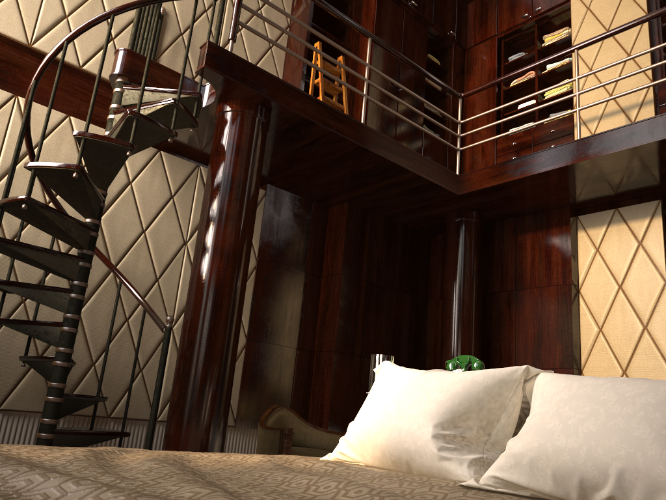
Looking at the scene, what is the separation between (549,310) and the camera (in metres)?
4.29

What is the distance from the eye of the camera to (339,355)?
4.41 meters

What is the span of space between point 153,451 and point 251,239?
74.1 inches

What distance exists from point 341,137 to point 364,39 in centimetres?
181

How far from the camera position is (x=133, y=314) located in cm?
366

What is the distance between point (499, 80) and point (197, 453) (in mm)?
3825

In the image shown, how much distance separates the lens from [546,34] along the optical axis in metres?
5.43

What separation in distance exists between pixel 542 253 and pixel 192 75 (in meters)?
2.96

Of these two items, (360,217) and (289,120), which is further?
(360,217)

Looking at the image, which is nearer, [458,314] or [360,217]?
[458,314]

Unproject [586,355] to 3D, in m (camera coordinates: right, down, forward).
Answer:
(1.80, 0.75, 4.09)

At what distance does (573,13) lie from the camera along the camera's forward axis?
16.1ft

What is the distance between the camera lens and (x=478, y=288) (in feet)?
14.9

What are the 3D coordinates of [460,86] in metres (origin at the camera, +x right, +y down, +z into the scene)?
(1.26, -1.61, 5.69)

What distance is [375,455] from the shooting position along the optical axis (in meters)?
1.44

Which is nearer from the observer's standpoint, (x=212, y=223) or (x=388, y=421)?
(x=388, y=421)

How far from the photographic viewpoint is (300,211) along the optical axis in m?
4.69

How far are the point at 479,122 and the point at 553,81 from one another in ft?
2.38

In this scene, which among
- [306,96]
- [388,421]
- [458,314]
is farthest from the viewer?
[458,314]

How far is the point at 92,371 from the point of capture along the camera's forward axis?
3.44m

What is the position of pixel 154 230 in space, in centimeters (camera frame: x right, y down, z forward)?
(-119, -13, 383)

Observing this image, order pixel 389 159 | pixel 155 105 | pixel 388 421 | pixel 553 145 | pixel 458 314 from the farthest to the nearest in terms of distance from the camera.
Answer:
1. pixel 553 145
2. pixel 458 314
3. pixel 389 159
4. pixel 155 105
5. pixel 388 421

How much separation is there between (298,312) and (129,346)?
1.35 metres
